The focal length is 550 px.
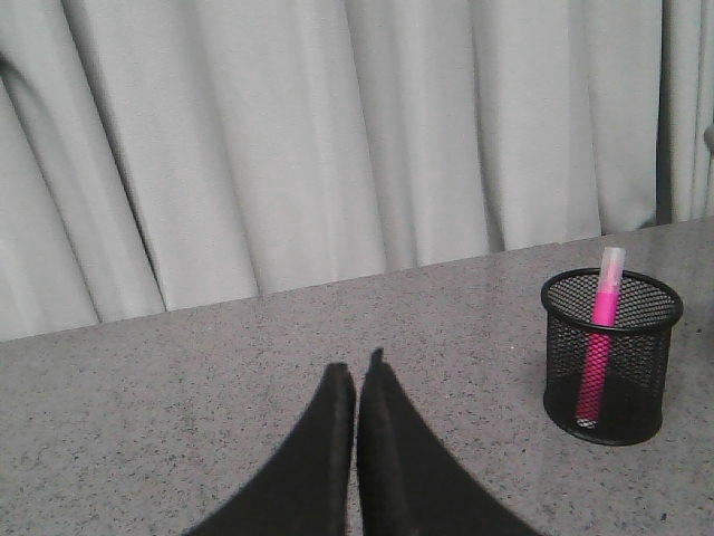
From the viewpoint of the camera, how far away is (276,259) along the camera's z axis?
0.669 m

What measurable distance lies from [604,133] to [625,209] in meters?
0.117

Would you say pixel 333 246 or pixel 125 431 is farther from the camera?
pixel 333 246

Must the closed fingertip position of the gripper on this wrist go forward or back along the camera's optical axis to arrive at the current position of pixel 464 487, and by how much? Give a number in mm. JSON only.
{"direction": "back", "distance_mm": 45}

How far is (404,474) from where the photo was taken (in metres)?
0.073

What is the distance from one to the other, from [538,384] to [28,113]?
21.20 inches

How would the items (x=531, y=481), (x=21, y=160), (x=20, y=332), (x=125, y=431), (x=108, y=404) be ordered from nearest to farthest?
(x=531, y=481) → (x=125, y=431) → (x=108, y=404) → (x=21, y=160) → (x=20, y=332)

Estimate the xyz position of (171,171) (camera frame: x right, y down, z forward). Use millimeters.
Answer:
(-194, -77, 574)

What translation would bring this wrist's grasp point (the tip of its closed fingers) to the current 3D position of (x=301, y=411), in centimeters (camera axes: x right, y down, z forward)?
(-4.6, 10.4, 33.8)

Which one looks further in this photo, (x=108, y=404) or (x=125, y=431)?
(x=108, y=404)

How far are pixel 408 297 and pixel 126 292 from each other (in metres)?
0.314

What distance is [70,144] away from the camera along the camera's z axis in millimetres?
545

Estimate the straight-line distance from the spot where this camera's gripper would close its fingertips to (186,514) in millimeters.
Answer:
315

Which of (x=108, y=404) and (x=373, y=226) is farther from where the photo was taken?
(x=373, y=226)

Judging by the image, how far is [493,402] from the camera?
17.32 inches

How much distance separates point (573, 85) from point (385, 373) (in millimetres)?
605

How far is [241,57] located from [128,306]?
30.2 centimetres

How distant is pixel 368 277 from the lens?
66.8 cm

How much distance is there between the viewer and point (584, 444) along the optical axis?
0.389 meters

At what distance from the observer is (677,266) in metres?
0.615

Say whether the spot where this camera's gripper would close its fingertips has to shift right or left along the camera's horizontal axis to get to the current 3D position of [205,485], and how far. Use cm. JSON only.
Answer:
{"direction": "left", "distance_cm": 10.7}

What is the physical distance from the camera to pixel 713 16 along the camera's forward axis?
2.120 ft

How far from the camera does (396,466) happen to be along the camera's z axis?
0.247 ft

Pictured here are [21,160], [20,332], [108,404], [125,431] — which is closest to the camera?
[125,431]

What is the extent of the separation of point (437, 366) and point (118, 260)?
1.175ft

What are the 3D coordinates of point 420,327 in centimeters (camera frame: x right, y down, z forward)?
(6.2, 8.2, 55.2)

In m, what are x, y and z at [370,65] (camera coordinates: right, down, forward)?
(0.014, -0.199, 0.609)
